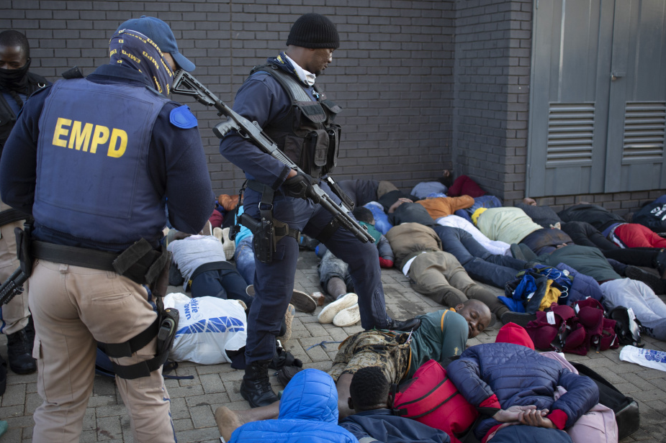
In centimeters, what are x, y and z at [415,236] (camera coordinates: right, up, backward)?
(82, -15, -600)

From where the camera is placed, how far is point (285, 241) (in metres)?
3.42

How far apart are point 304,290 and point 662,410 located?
3.05 metres

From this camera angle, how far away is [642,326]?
14.9 ft

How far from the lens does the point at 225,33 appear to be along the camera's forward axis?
7487 mm

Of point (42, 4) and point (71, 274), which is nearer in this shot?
point (71, 274)

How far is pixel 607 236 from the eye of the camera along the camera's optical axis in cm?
674

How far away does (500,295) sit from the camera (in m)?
5.45

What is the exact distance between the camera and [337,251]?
386cm

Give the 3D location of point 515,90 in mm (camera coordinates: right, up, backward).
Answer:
(2253, 1624, -7373)

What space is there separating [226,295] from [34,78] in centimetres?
207

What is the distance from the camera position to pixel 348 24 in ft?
26.2

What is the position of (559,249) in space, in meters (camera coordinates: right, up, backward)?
(2.19, -0.27, -5.75)

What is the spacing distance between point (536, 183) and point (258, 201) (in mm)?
5143

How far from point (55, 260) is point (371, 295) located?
2181 mm

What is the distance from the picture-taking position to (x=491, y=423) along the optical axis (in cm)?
289

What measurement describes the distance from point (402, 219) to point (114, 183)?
15.7ft

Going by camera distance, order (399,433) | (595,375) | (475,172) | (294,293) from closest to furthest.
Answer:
1. (399,433)
2. (595,375)
3. (294,293)
4. (475,172)

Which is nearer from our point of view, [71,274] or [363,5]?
[71,274]

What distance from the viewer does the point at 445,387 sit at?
3.07 meters

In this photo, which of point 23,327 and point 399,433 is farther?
point 23,327

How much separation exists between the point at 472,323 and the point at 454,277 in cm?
111

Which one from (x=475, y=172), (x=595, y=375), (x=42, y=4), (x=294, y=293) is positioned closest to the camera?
(x=595, y=375)
